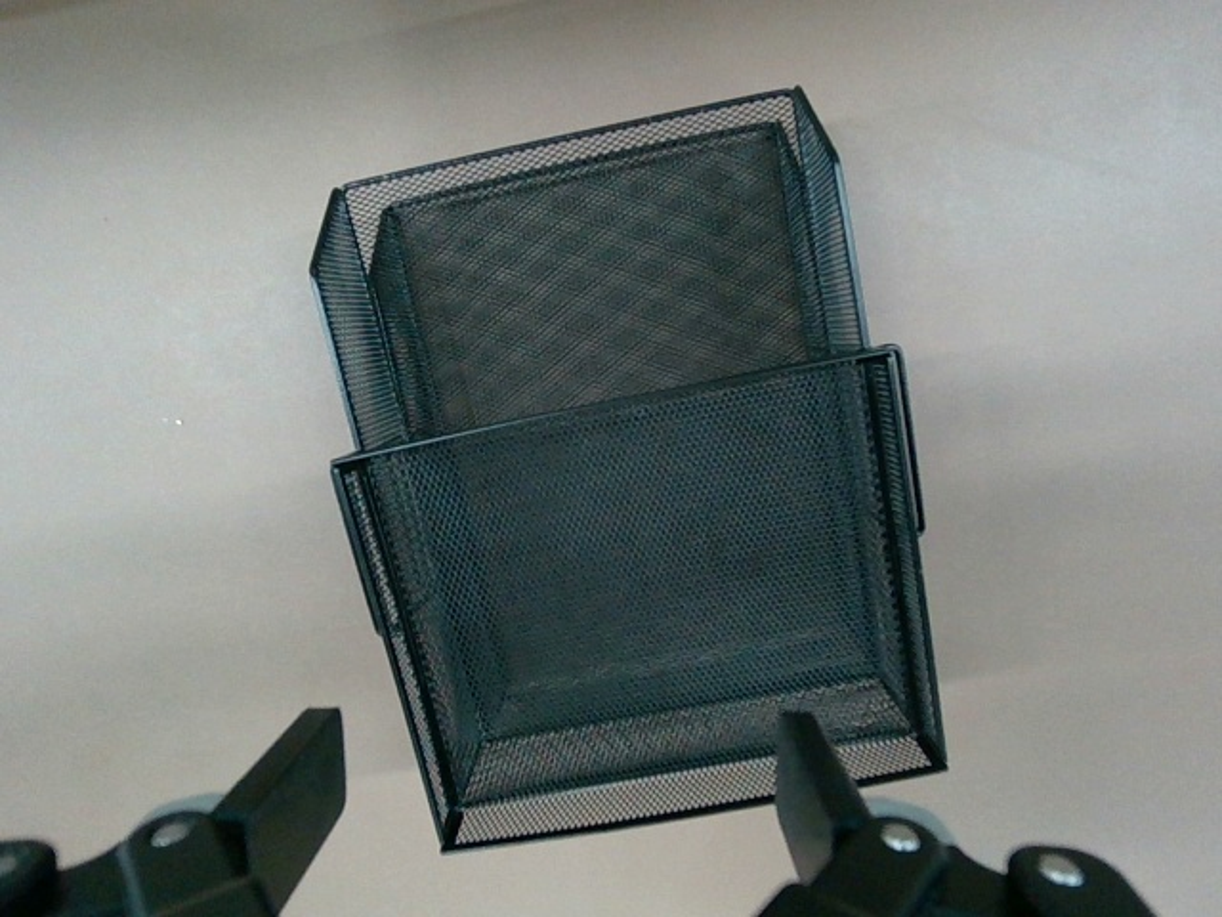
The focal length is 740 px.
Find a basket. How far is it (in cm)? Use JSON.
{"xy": [608, 583], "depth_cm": 48.5}
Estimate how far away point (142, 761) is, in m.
0.522
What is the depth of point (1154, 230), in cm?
43.8
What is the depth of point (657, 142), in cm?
42.0
